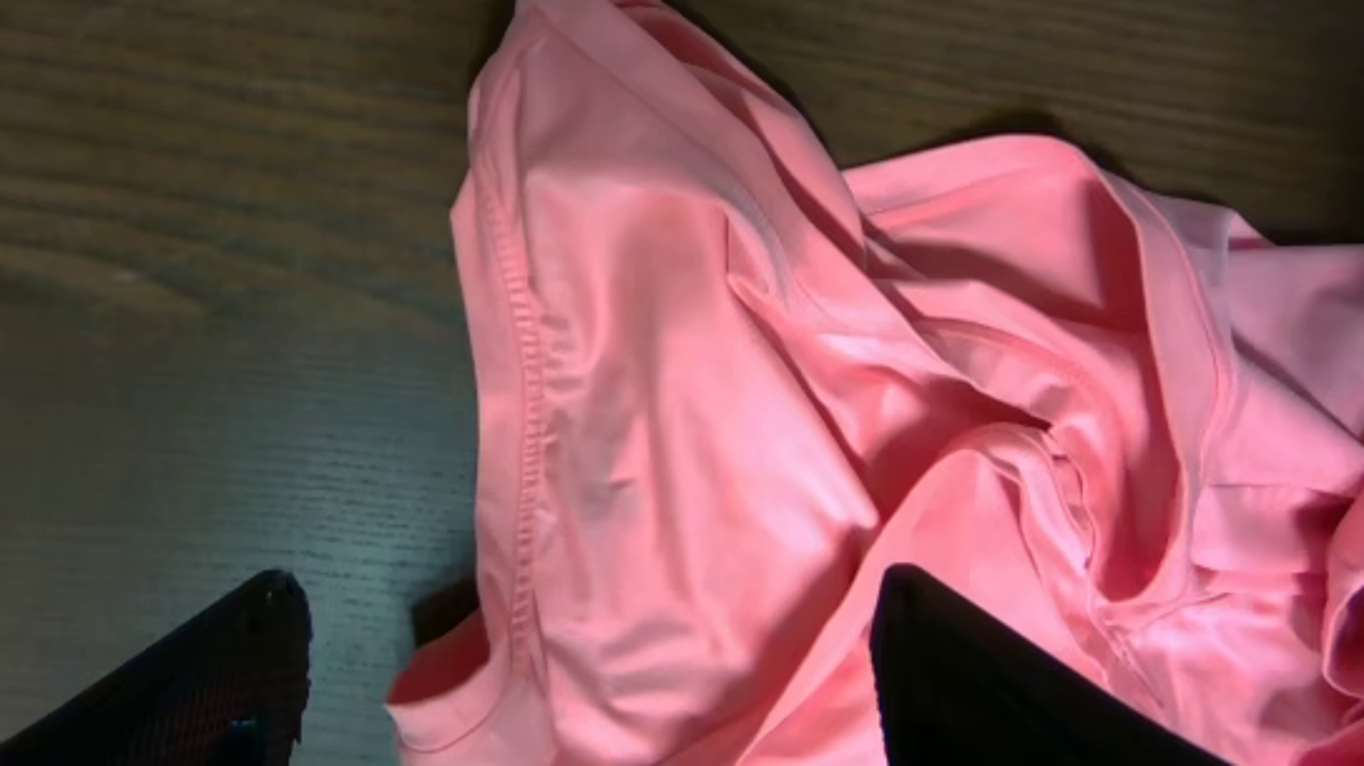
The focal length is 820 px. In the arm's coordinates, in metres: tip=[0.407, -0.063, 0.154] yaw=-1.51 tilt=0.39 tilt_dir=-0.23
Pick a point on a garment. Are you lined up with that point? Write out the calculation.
Garment: at (973, 365)
Going straight down, the gripper lands at: (510, 389)
Offset right in the image ≈ 0.141 m
Offset up in the image ≈ 0.009 m
Image right, in the arm's axes = (cos(yaw), sin(yaw)) = (cos(-1.51), sin(-1.51)) = (0.061, -0.998)
Image up, in the arm's axes = (-sin(yaw), cos(yaw)) = (0.998, 0.061)
Move = offset right · image right + offset up · image up = 0.141 · (0.061, -0.998) + 0.009 · (0.998, 0.061) = (0.018, -0.140) m
Goal = tip + move = (0.407, -0.063) + (0.018, -0.140) = (0.425, -0.203) m
Length of the move = √(0.018² + (-0.140)²) = 0.141 m
Lined up (within 0.02 m)? 0.141 ≥ 0.02, so no
